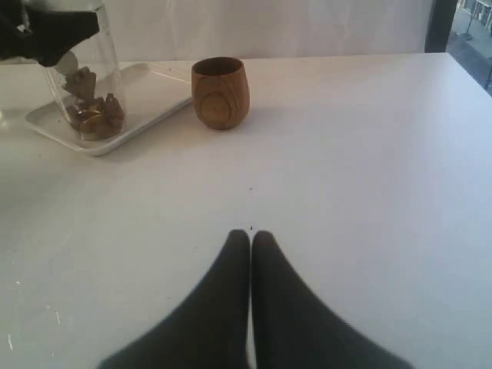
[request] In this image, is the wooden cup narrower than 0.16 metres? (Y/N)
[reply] Y
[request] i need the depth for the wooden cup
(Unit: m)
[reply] ~0.442 metres
